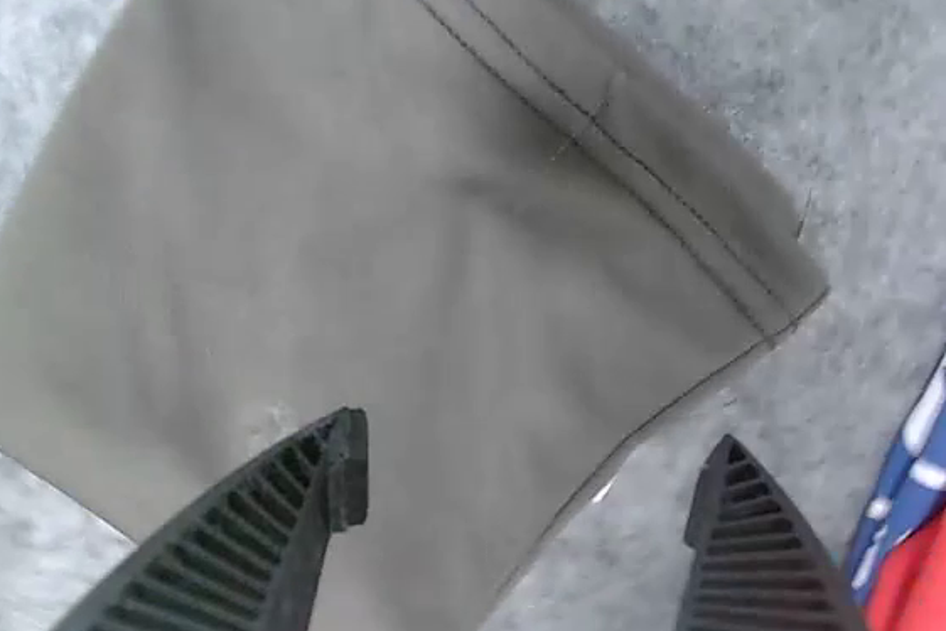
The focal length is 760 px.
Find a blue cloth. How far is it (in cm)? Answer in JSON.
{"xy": [919, 463], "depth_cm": 20.4}
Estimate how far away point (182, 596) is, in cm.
8.6
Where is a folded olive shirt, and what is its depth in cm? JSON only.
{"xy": [373, 291], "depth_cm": 20.3}
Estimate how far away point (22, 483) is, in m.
0.224
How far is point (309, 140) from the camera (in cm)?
19.3
